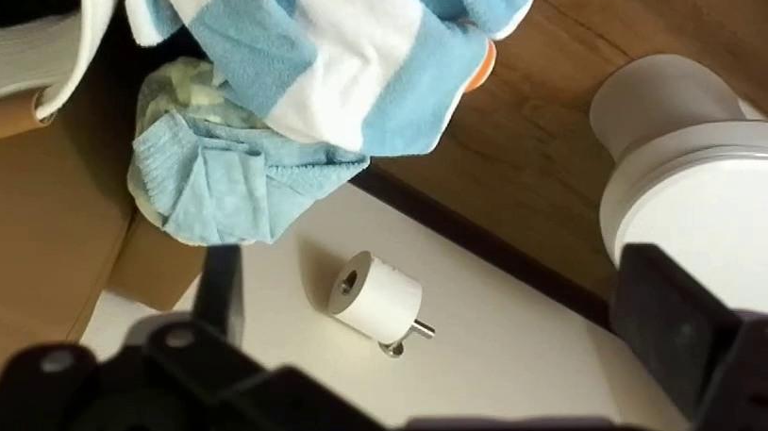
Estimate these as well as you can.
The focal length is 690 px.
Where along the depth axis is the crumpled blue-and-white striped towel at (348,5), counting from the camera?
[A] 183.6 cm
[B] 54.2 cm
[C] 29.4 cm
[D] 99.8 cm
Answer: [B]
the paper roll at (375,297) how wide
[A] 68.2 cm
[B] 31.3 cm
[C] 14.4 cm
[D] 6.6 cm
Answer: [C]
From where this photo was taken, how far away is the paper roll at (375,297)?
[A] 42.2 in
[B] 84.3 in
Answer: [A]
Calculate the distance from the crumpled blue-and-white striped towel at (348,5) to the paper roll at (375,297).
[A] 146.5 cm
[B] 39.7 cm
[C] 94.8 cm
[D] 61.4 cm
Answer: [D]
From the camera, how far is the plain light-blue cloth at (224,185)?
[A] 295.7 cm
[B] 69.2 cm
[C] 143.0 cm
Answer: [B]
